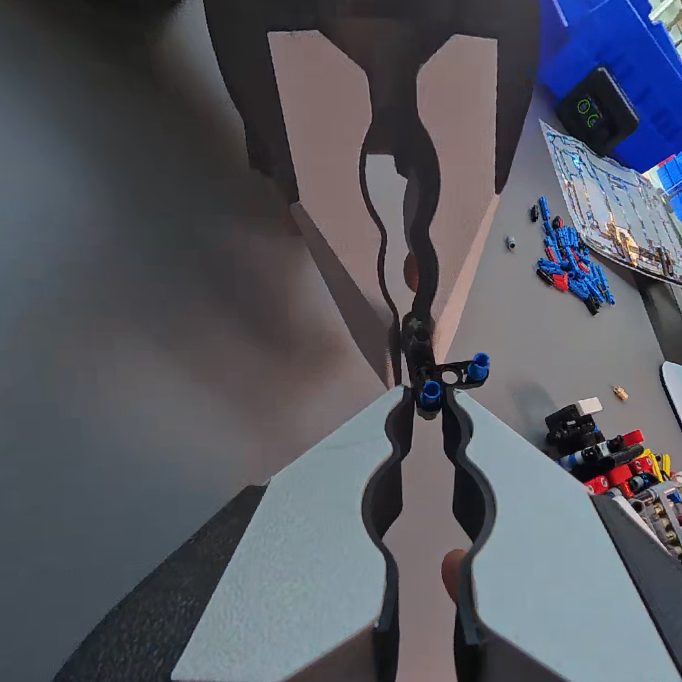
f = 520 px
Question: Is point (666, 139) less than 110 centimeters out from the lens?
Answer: Yes

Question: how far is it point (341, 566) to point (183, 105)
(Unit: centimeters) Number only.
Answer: 20.8

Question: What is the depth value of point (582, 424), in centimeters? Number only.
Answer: 26.9

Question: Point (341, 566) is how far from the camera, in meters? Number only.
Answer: 0.075

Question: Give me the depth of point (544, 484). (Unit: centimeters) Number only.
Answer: 8.8

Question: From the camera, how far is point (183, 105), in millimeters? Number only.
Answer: 236

